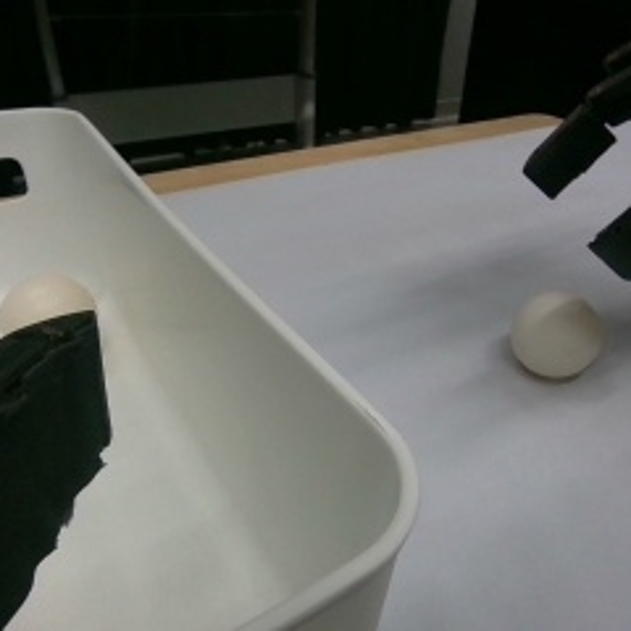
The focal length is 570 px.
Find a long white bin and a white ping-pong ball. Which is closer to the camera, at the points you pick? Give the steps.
Long white bin: pixel (237, 529), depth ~ 19.0 cm
White ping-pong ball: pixel (556, 335), depth ~ 24.9 cm
Compare the depths: 19.0 < 24.9
Closer to the camera: long white bin
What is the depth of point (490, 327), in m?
0.304
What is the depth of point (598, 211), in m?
0.439
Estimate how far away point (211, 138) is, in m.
2.029
